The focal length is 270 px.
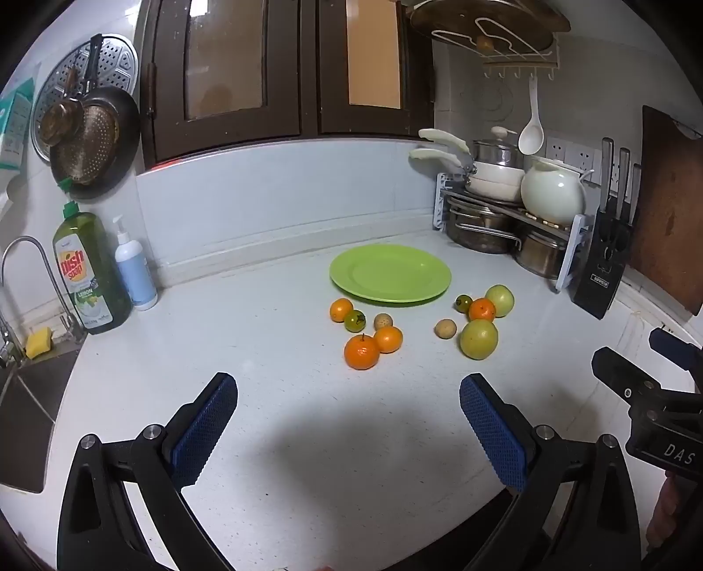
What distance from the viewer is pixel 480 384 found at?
0.283 ft

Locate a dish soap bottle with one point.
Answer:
[89, 273]

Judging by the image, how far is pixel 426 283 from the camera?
0.452 meters

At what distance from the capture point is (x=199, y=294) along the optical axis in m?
0.454

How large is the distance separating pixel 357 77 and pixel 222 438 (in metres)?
0.767

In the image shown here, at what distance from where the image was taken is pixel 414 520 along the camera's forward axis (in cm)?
15.8

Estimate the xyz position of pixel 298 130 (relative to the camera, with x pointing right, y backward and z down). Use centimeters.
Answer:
(-11.5, -52.2, -38.2)

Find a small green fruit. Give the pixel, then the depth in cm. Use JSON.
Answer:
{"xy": [354, 320], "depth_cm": 35.1}

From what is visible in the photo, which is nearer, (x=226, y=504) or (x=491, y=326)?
(x=226, y=504)

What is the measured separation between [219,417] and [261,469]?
0.163 metres

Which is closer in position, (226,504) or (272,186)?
(226,504)

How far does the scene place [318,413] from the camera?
0.256m

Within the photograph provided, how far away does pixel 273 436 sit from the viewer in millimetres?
230

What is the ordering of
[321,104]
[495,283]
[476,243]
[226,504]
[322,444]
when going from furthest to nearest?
[476,243] > [321,104] > [495,283] > [322,444] > [226,504]

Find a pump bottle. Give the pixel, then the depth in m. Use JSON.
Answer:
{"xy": [134, 268], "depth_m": 0.366}

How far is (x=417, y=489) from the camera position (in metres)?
0.182

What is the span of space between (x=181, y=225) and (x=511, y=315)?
0.632 meters

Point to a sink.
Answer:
(26,422)

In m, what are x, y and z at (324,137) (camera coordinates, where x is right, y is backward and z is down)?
(-0.056, -0.556, -0.379)

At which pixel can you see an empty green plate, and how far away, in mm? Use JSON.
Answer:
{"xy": [391, 273], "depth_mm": 494}

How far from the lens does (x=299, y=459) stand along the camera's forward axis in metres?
0.211

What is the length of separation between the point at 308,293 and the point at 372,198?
0.314 meters
